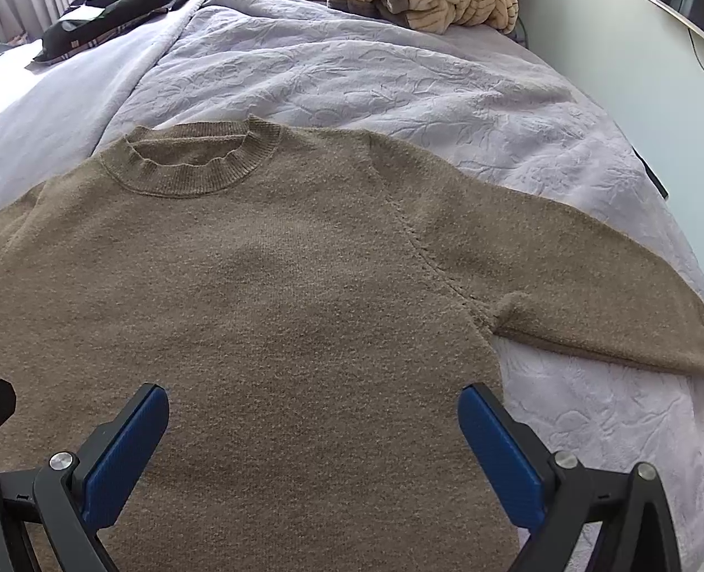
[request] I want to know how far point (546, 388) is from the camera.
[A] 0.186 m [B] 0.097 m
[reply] A
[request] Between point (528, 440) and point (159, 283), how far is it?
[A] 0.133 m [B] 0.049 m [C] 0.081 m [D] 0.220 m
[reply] D
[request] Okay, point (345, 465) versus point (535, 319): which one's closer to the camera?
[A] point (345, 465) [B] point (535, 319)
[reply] A
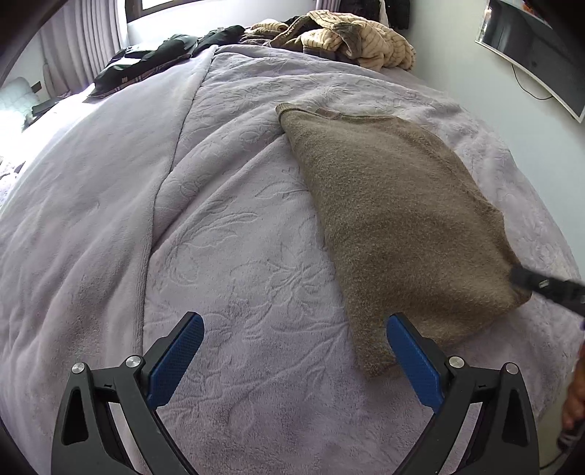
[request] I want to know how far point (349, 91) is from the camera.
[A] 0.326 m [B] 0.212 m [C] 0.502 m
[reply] A
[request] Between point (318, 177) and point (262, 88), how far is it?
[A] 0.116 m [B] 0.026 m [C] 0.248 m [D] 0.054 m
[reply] C
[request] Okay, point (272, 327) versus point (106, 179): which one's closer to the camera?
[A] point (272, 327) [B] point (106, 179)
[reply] A
